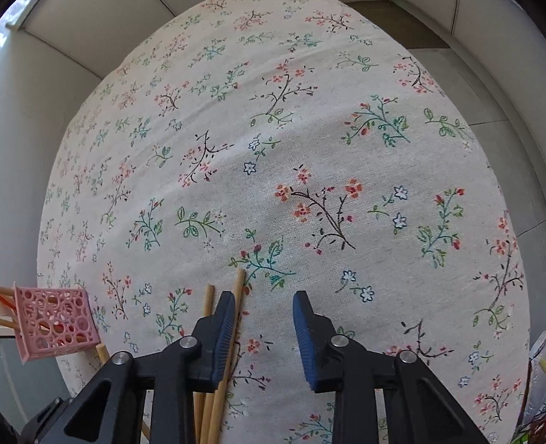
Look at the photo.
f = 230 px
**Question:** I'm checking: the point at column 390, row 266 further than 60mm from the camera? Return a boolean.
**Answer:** True

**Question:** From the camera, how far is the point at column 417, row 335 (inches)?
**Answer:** 4.2in

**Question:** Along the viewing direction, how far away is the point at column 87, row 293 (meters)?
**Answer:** 0.198m

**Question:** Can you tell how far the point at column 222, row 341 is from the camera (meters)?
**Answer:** 0.082m

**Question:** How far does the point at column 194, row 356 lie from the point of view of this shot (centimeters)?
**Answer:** 6.9cm

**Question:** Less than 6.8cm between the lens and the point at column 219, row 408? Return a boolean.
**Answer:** False

